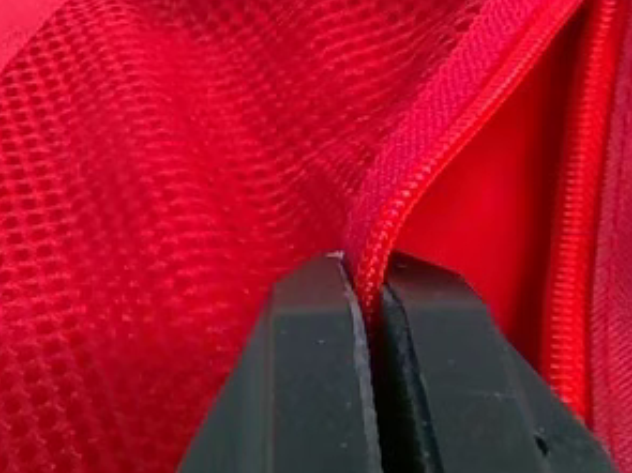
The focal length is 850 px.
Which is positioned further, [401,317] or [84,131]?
[84,131]

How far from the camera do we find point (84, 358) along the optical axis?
11.8 centimetres

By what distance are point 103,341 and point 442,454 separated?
0.07 m

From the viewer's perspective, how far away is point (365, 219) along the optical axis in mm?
91

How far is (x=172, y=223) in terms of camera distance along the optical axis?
12.6 centimetres

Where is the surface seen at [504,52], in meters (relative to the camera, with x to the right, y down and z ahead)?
(0.025, -0.024, 0.111)

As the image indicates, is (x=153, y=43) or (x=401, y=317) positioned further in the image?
(x=153, y=43)

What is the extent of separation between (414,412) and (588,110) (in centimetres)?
6.3

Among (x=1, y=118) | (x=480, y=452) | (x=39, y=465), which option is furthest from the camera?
(x=1, y=118)

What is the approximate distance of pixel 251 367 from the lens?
0.07m

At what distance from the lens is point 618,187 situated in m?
0.11

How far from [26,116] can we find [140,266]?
1.73 inches

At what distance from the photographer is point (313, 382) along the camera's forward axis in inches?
2.65

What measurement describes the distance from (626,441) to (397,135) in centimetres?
4.3

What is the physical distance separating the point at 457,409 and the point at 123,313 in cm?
6.7

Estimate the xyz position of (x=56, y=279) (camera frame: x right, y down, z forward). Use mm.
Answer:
(-39, 6, 126)

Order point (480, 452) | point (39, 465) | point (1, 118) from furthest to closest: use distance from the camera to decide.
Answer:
point (1, 118) → point (39, 465) → point (480, 452)

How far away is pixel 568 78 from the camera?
0.383ft

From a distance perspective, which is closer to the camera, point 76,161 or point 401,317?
point 401,317

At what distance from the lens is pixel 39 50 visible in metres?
0.16

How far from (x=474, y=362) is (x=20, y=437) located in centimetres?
7.2

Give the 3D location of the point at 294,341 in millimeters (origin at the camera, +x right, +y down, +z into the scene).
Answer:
(-2, 9, 71)

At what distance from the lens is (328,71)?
13.6cm
